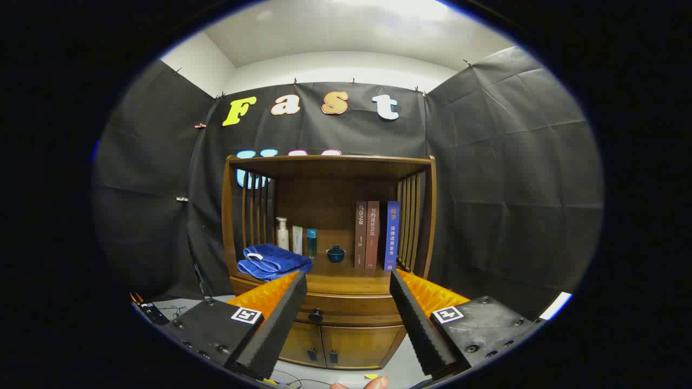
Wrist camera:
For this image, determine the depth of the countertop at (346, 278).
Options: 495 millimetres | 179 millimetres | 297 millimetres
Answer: 495 millimetres
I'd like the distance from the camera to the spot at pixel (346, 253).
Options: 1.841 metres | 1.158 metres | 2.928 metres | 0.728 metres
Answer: 0.728 metres
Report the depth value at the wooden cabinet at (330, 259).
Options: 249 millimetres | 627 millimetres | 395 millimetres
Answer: 627 millimetres
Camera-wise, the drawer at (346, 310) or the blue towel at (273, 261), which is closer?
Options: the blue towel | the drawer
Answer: the drawer
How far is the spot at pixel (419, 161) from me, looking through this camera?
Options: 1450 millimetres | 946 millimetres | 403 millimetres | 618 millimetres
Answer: 403 millimetres
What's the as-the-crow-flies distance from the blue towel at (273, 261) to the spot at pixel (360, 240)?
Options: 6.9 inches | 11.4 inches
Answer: 11.4 inches
